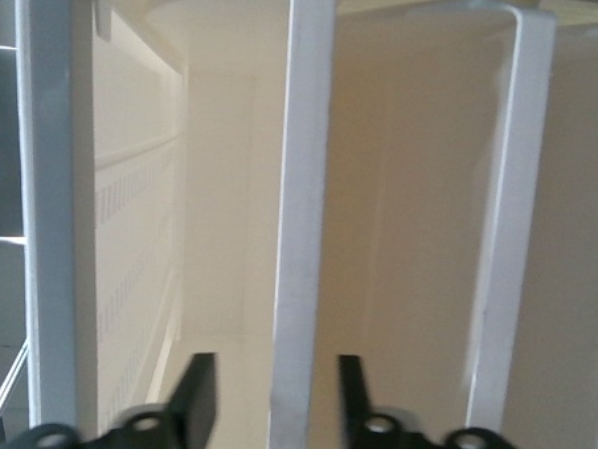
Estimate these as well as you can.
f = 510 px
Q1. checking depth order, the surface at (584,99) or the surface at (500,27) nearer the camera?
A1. the surface at (500,27)

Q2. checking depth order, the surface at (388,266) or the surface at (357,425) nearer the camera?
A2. the surface at (357,425)

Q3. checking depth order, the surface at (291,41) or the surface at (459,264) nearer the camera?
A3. the surface at (291,41)

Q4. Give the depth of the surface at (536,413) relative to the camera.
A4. roughly 23.4 centimeters

